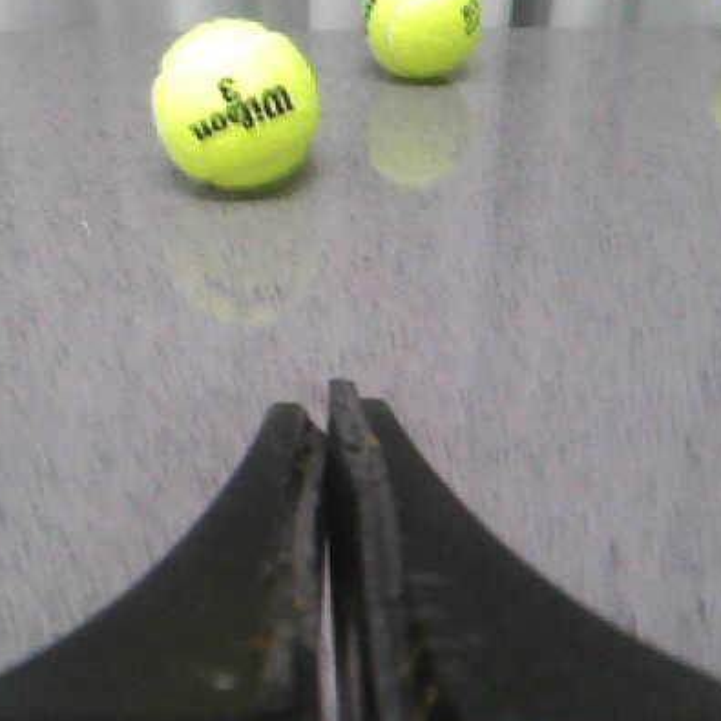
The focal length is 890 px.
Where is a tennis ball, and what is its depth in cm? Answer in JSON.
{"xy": [420, 6], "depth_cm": 48.5}
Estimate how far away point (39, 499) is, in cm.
21.4
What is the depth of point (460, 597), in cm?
7.1
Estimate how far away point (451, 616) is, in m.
0.068
